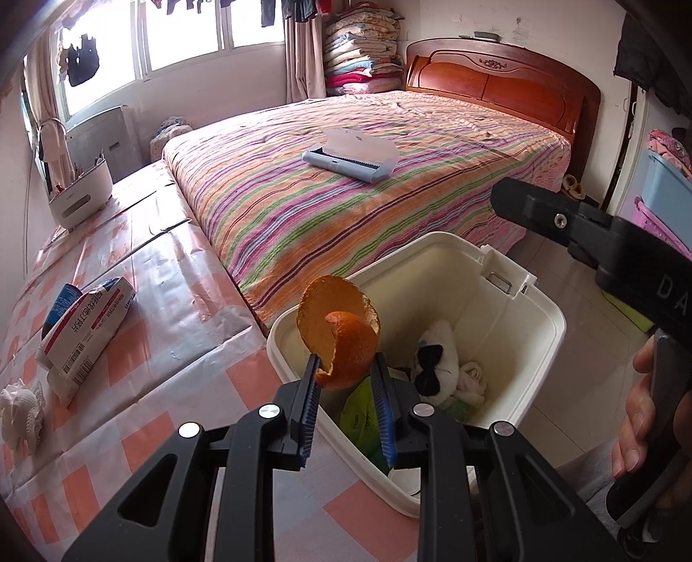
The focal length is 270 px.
Q: Say which is more distant from the camera: pixel (x=205, y=253) or pixel (x=163, y=166). Format: JSON
A: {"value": "pixel (x=163, y=166)"}
Q: Tell me the distance from the camera to pixel (x=552, y=378). (in inches) Format: JSON
A: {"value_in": 24.4}
Q: What is the distance between the camera and pixel (x=285, y=354), in inches? Format: JSON
A: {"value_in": 7.2}
Q: How far is pixel (x=423, y=141) from where the picture was taken, in inches? Format: JSON
A: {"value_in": 20.3}
